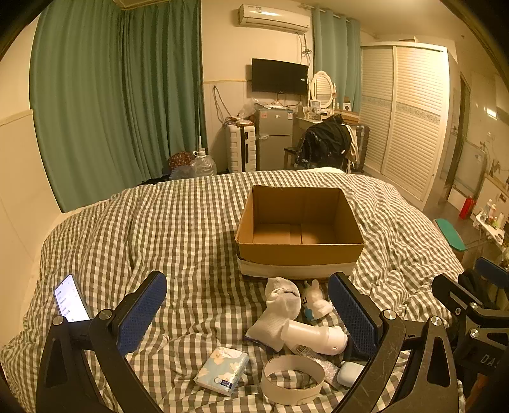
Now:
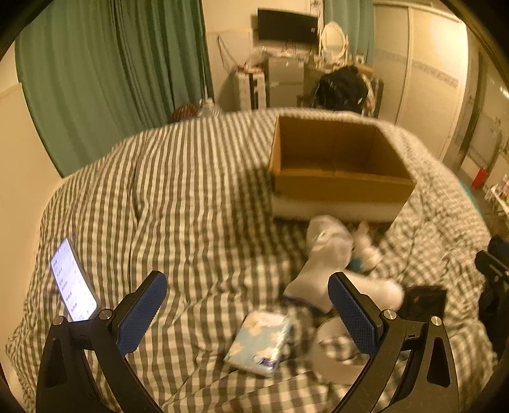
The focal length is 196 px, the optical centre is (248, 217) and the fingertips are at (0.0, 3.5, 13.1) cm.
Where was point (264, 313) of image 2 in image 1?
[227, 349]
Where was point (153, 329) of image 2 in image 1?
[141, 355]
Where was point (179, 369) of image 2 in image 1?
[159, 387]
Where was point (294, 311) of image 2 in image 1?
[252, 349]
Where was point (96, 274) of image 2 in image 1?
[96, 308]
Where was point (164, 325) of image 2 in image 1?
[150, 352]
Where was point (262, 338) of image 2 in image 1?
[223, 366]
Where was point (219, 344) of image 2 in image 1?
[192, 370]
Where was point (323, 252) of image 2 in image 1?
[274, 305]
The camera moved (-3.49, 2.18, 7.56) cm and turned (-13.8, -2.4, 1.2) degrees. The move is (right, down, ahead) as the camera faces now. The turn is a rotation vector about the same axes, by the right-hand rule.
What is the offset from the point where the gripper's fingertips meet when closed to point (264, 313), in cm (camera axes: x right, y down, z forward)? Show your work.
Same point in image 1: (227, 349)
Lens distortion: too large to triangulate
Depth ≈ 19.4 cm
Right of the camera ≈ 1.8 cm
Down from the camera ≈ 10.5 cm
From the fingertips = (right, down, depth) - fingertips = (1.8, 10.5, 19.4) - (0.0, 3.5, 13.1) = (1.8, 7.0, 6.3) cm
Between the fingers? no
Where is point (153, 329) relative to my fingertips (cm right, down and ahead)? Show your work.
Same point in image 1: (141, 355)
Lens distortion: too large to triangulate
Depth ≈ 20.2 cm
Right of the camera ≈ -12.4 cm
Down from the camera ≈ 14.7 cm
From the fingertips = (right, down, depth) - fingertips = (-12.4, 14.7, 20.2) - (0.0, 3.5, 13.1) = (-12.4, 11.2, 7.1) cm
Between the fingers? no
